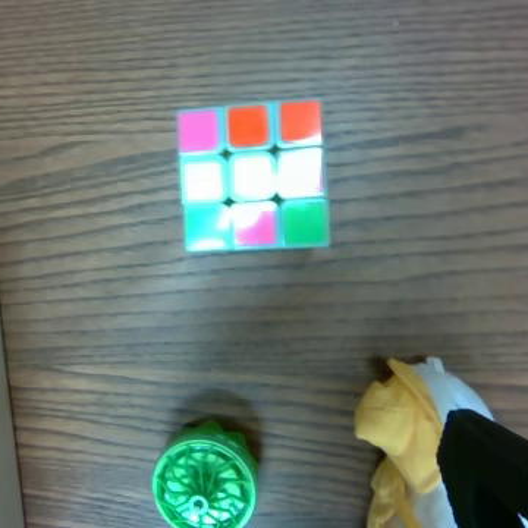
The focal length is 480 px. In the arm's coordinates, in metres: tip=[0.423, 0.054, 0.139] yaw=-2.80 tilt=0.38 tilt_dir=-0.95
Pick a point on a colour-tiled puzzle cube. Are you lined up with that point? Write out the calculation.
Colour-tiled puzzle cube: pixel (253, 178)
Going straight down, the gripper lands at: (240, 313)
Gap right in the image ≈ 0.007 m
Gap up in the image ≈ 0.061 m
Image right, in the arm's axes = (cos(yaw), sin(yaw)) = (cos(-2.80), sin(-2.80)) = (-0.942, -0.335)
Image up, in the arm's axes = (-sin(yaw), cos(yaw)) = (0.335, -0.942)
Move = gap right × image right + gap up × image up = 0.007 × (-0.942, -0.335) + 0.061 × (0.335, -0.942) = (0.014, -0.060) m
New position = tip + move = (0.423, 0.054) + (0.014, -0.060) = (0.437, -0.006) m
Length of the move = √(0.014² + (-0.060)²) = 0.062 m
Lined up (within 0.02 m)? 0.062 ≥ 0.02, so no
